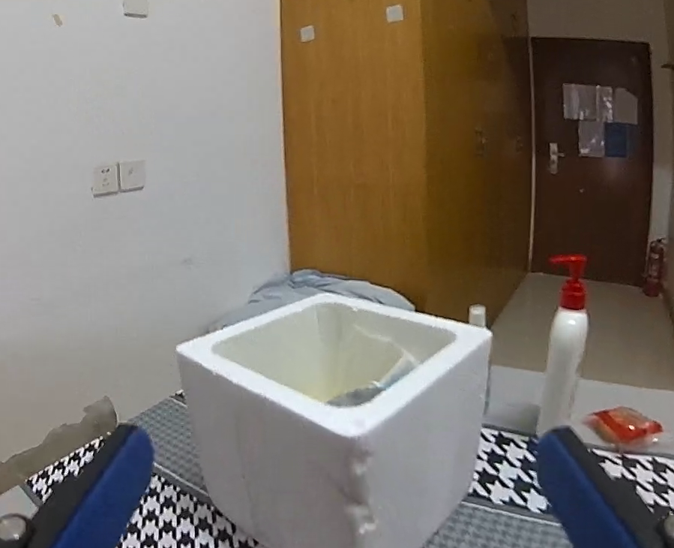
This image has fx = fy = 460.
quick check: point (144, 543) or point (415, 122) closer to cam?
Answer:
point (144, 543)
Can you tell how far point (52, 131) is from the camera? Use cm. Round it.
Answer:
98
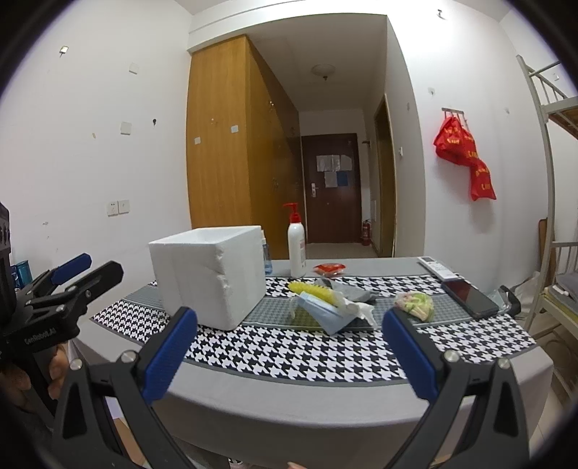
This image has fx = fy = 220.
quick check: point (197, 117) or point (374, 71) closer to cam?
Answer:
point (197, 117)
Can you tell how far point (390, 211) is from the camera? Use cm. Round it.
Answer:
272
